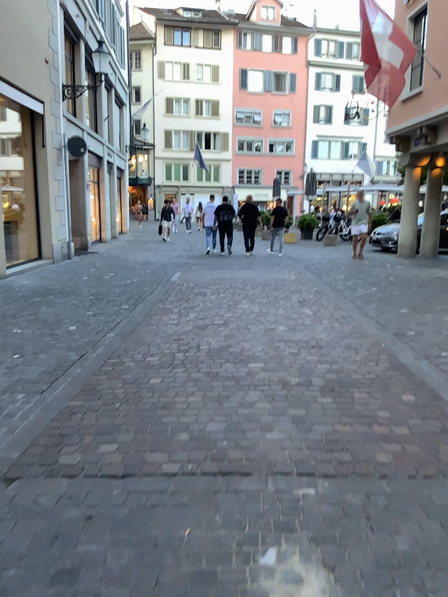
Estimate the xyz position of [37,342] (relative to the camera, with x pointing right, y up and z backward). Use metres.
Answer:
(-1.77, -0.49, -4.71)

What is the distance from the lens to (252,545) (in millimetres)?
1852

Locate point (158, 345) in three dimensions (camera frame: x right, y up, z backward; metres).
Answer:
(-0.61, -0.51, -4.70)

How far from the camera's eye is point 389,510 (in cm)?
208

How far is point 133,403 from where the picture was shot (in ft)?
10.8

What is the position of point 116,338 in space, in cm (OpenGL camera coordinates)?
(-107, -47, -499)

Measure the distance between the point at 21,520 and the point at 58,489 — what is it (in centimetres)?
24

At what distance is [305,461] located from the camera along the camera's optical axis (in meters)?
2.50

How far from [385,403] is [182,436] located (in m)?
1.40

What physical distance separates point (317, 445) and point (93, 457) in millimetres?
1191

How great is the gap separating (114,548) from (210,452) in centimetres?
83

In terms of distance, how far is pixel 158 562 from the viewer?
1766mm

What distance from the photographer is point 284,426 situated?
2.90 m

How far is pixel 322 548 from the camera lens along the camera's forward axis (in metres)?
1.83

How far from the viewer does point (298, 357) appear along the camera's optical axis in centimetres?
430

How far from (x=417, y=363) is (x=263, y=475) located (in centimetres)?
235

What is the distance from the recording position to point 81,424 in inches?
117
